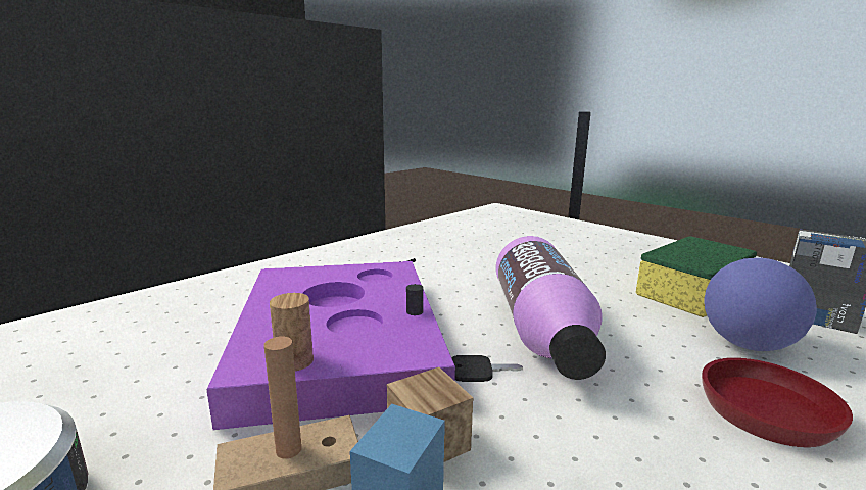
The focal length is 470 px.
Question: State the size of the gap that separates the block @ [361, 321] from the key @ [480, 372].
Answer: roughly 0.5 centimeters

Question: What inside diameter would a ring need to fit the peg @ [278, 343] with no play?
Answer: roughly 1.2 centimeters

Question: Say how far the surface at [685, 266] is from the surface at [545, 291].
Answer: roughly 16.3 centimeters

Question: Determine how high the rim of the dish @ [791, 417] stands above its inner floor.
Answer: roughly 1.0 centimeters

